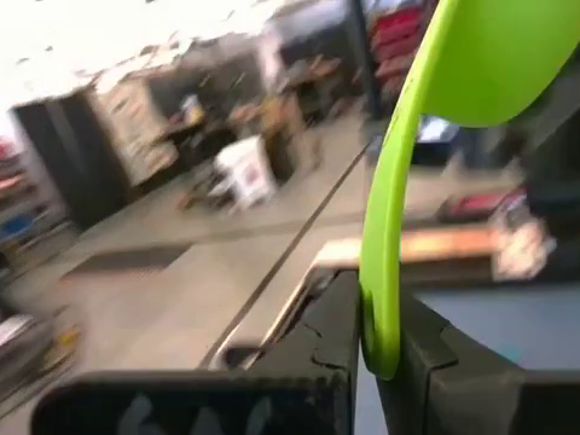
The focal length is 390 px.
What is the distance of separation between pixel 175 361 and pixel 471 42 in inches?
90.14

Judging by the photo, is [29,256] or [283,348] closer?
[283,348]

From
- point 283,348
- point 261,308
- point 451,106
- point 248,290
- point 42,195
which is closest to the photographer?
point 283,348

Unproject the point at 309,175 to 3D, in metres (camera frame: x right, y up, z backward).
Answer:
(0.233, 0.469, -4.426)

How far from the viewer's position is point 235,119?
14.118 ft

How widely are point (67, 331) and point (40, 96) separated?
114.65 inches

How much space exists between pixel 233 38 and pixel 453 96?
18.437ft

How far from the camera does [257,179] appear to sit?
4.015 metres

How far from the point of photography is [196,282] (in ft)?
9.650

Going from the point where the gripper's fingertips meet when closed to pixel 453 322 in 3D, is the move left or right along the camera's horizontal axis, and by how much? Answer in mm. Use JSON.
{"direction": "right", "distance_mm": 180}

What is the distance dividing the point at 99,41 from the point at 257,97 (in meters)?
1.922

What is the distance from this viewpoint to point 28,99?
4452mm

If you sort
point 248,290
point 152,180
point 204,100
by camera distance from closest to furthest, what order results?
point 248,290
point 204,100
point 152,180

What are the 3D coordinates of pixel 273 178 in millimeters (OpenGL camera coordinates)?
(-171, 437, -4414)

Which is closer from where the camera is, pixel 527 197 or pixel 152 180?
pixel 527 197

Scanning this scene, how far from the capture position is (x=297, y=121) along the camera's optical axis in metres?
5.705

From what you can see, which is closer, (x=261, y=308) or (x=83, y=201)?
(x=261, y=308)

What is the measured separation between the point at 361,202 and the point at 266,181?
1177mm

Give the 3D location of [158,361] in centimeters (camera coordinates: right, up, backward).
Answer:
(-70.8, -78.7, -219.3)

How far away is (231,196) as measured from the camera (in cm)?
427.7

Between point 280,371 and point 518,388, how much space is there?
0.033m

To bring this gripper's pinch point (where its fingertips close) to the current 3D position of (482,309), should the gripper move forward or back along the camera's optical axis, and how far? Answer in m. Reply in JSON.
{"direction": "forward", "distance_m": 0.355}

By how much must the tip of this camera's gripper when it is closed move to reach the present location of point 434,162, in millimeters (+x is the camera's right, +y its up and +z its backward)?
(86, 61, -172)

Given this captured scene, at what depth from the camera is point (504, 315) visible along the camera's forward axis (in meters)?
0.439

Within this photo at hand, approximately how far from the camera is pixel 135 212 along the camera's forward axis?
5522mm

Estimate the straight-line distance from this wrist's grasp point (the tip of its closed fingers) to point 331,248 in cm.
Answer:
63.2

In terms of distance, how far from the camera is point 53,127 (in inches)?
182.93
